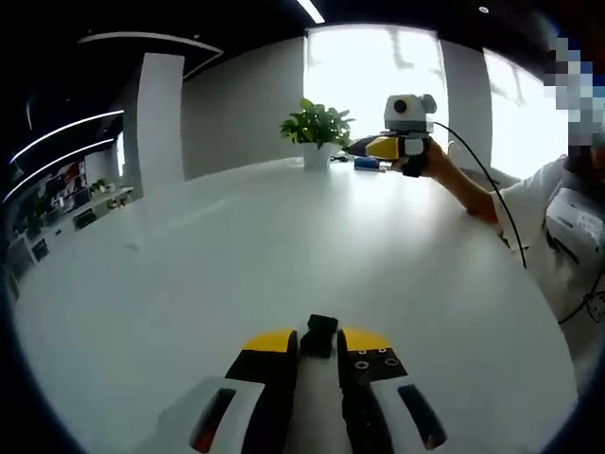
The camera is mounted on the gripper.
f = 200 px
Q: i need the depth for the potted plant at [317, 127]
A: Approximately 86.0 cm.
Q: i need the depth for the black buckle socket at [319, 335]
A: Approximately 11.5 cm.
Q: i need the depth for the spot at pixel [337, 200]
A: Approximately 41.9 cm.
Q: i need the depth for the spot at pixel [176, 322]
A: Approximately 12.8 cm.
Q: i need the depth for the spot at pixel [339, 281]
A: Approximately 18.4 cm.
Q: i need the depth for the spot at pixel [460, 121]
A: Approximately 150.6 cm.
